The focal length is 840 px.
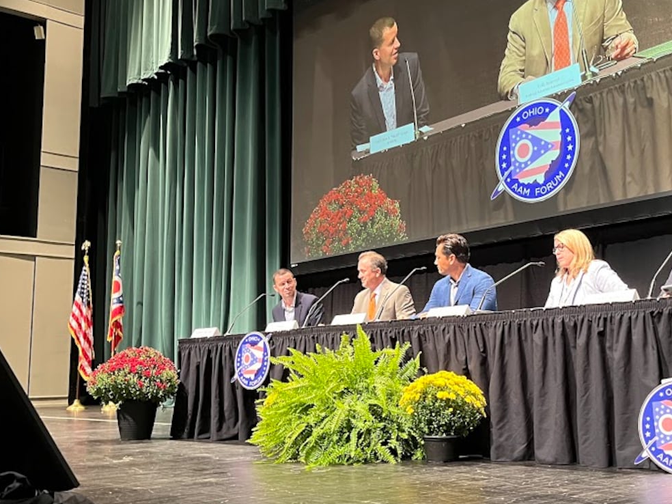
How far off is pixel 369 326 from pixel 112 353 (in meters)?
5.29

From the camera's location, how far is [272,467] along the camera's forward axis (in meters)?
3.52

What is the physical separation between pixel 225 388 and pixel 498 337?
2.09m

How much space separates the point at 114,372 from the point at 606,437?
3.10m

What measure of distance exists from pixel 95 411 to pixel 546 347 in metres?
6.81

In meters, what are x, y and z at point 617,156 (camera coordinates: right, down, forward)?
(1.62, -0.55, 4.70)

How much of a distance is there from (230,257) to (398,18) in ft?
9.61

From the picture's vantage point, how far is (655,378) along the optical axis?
9.84ft

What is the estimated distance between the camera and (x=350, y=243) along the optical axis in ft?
21.5

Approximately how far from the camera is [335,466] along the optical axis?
3511mm

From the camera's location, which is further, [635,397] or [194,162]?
[194,162]

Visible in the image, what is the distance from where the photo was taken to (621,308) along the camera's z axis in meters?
3.15

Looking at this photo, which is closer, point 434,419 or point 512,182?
point 434,419

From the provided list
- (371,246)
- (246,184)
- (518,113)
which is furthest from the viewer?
(246,184)

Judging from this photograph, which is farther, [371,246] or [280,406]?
[371,246]

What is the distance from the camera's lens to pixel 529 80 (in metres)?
5.21

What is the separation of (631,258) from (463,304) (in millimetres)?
1159

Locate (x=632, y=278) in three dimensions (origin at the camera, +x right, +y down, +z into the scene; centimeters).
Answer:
(176, 16, 487)

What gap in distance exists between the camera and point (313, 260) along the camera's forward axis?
6960mm

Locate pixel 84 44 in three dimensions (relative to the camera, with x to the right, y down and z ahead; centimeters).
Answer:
(-310, -258, 1066)

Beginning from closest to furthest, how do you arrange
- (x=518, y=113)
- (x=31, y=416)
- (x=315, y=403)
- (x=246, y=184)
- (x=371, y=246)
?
(x=31, y=416)
(x=315, y=403)
(x=518, y=113)
(x=371, y=246)
(x=246, y=184)

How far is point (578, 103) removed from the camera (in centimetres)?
493

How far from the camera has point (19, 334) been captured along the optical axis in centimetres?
970
